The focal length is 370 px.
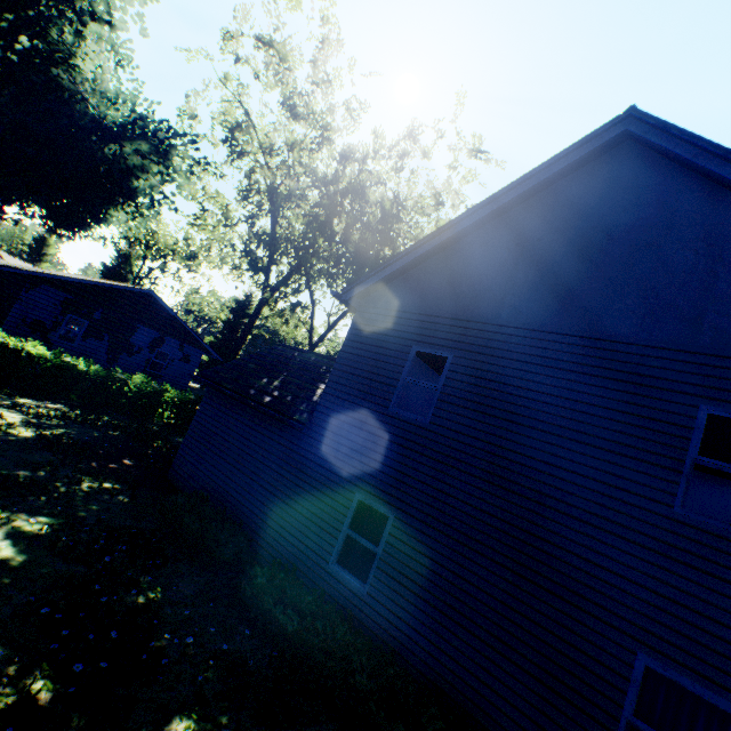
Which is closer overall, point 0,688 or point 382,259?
point 0,688

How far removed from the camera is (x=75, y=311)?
20344 millimetres

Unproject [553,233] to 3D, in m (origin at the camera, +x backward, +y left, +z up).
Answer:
(-7.52, -3.87, 2.72)

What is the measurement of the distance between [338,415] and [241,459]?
3434mm

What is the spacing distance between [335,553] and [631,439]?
5.89 m

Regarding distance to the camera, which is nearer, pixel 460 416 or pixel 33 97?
pixel 460 416

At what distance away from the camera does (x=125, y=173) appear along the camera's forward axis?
21.7 meters

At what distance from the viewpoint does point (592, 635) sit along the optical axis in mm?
5137

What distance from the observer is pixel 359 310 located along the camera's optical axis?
32.1ft

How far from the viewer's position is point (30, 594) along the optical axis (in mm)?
5219

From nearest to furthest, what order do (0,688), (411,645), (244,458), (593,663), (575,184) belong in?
(0,688), (593,663), (411,645), (575,184), (244,458)

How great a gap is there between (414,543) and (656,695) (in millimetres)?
3749

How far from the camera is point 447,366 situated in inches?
307

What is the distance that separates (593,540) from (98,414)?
61.5ft

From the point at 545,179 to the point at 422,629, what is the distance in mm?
8902

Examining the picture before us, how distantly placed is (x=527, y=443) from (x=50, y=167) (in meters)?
29.4

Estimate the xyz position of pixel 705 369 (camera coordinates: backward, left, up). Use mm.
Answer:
(-5465, -5081, -60)

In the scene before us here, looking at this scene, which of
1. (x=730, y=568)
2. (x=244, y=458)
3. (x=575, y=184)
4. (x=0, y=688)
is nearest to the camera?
(x=0, y=688)

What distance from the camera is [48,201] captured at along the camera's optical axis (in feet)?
88.1

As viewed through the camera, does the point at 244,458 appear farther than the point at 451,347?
Yes

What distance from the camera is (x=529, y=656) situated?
5430 mm

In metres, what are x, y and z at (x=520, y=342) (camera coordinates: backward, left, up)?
(-7.12, -3.02, 0.46)

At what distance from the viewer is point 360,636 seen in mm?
6000
